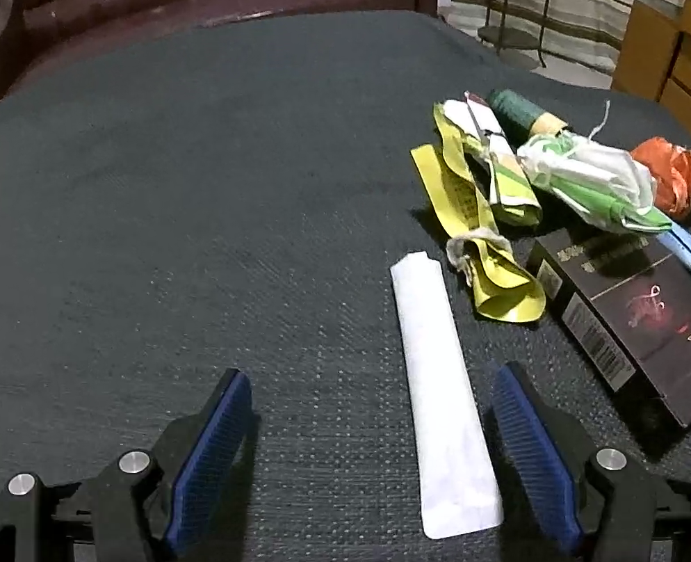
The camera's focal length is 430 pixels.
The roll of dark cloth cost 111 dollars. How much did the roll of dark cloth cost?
111 dollars
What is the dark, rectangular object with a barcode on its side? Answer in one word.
Box
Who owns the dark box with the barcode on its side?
The photo doesn't show who owns it.
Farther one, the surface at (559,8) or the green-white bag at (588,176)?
The surface at (559,8).
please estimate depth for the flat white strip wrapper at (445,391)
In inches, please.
4.4 inches.
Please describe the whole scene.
A gripper with two blue-padded fingers is over a dark, textured cloth, with a long white paper strip lying between the fingers and close to the right one. To the right are a rolled yellow wrapper tied with string, a bundled green and white plastic bag, an orange crumpled item and a dark box with a barcode. A striped fabric and some brown boxy shapes can be seen in the background.
